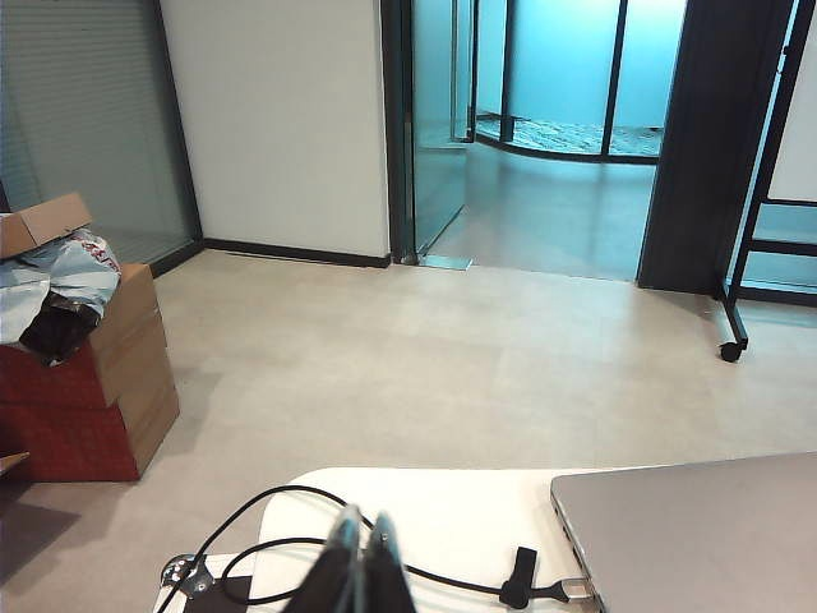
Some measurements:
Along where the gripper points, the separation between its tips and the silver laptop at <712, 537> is 19.0cm.
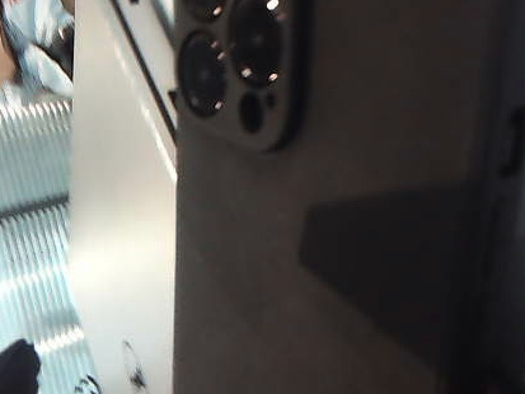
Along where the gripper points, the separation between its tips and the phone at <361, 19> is 1.7cm.
